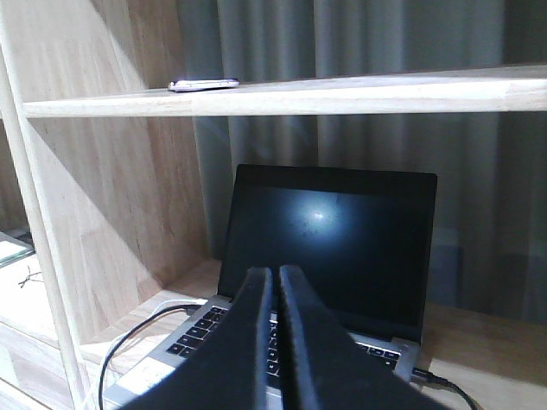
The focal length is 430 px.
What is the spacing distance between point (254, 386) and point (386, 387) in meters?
0.02

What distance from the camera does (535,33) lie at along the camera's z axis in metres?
0.53

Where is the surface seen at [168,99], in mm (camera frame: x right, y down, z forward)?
(-95, -96, 385)

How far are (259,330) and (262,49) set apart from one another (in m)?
0.72

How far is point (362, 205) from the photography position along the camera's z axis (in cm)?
58.3

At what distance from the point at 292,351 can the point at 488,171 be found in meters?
0.60

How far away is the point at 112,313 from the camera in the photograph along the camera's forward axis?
2.165 feet

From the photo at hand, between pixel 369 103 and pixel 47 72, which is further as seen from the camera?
pixel 47 72

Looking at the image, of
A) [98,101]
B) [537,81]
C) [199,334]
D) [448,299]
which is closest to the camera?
[537,81]

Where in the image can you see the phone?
(204, 83)

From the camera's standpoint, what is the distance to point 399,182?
1.878ft

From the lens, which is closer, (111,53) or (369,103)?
(369,103)

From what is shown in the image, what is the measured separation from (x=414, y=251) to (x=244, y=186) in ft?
0.89

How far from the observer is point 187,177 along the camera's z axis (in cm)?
77.7

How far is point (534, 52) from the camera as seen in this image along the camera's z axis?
535mm

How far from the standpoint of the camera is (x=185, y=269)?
795 millimetres

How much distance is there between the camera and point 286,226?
0.63 metres

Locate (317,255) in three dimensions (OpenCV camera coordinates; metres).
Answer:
(0.063, 0.072, 0.606)
